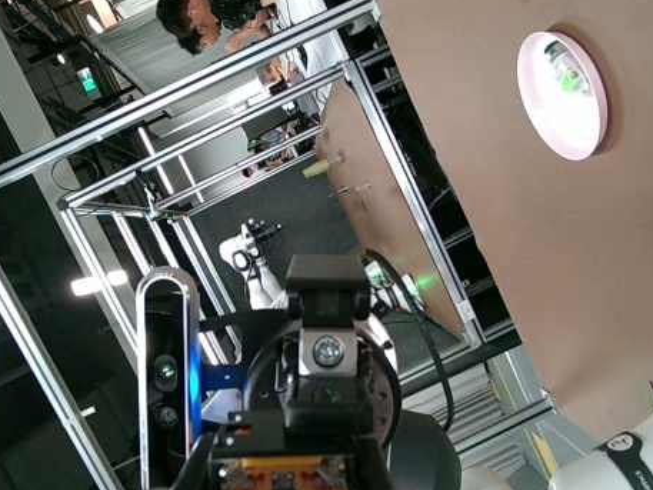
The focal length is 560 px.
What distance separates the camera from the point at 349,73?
208.0 cm

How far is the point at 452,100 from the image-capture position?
1191 mm

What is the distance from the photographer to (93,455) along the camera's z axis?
145.8cm

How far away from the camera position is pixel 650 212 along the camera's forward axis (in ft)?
2.312

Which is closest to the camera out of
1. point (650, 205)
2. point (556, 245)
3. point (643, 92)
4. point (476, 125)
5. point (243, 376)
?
point (243, 376)

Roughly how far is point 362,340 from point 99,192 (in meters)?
2.105

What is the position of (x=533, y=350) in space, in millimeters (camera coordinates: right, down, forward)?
(539, 276, 1421)

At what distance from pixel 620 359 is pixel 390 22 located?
2.988 feet

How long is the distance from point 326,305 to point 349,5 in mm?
1384

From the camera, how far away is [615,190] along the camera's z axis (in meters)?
0.761

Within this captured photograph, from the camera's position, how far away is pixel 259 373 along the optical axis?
0.770 feet

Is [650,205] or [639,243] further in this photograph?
[639,243]

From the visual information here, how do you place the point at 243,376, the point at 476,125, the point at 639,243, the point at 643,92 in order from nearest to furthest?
the point at 243,376 < the point at 643,92 < the point at 639,243 < the point at 476,125

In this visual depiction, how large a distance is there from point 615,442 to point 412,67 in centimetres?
92.6

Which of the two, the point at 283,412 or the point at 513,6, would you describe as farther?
the point at 513,6

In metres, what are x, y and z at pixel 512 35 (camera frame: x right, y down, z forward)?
(0.279, -0.315, 0.838)

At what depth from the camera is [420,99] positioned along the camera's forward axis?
139.1 centimetres

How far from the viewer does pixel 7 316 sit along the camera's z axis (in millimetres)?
1416

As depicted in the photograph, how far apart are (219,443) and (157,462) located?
0.104m

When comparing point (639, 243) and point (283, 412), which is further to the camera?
point (639, 243)

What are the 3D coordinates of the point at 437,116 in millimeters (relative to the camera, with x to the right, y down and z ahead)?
(266, -306, 1328)

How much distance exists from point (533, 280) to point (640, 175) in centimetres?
53.9

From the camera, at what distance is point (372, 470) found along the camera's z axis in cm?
13.3
